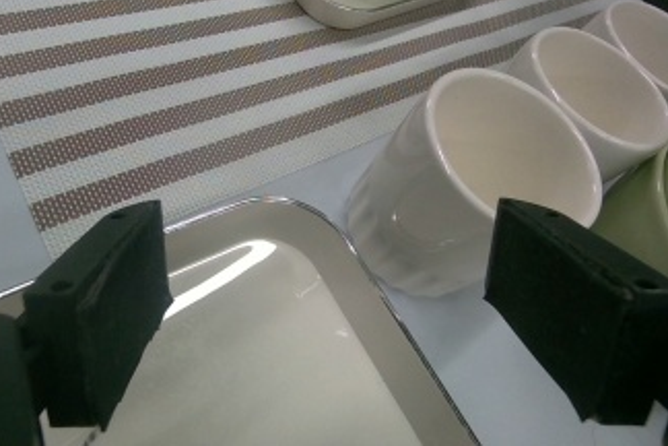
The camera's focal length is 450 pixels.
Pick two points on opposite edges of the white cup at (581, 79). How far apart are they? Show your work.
Physical span ~ 6.0 cm
Opposite edges: (541, 33), (649, 155)
Span in pixels = sqrt((649 - 541)**2 + (155 - 33)**2) = 163 px
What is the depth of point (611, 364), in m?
0.07
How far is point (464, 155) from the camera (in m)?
0.18
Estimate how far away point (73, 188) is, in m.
0.16
